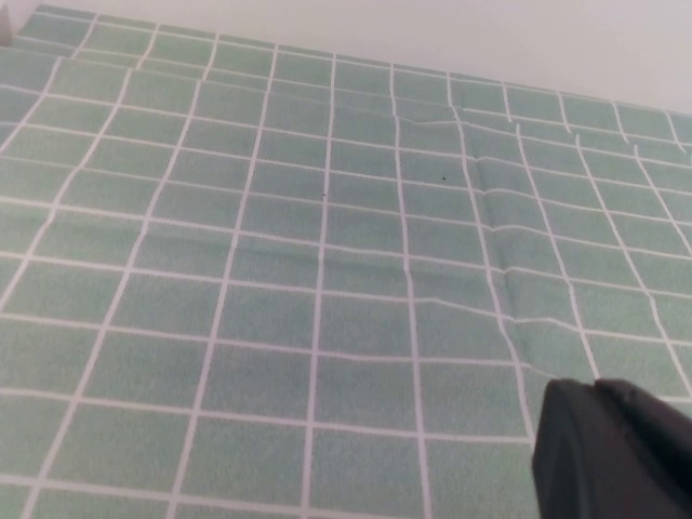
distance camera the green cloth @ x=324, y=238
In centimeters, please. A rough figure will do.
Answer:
42cm
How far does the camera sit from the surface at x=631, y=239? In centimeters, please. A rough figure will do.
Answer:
48cm
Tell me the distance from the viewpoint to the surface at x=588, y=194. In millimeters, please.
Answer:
515mm
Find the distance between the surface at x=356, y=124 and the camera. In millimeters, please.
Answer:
537mm
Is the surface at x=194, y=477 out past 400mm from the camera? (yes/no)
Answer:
no
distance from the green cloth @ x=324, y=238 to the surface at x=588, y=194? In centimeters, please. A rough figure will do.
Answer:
23cm
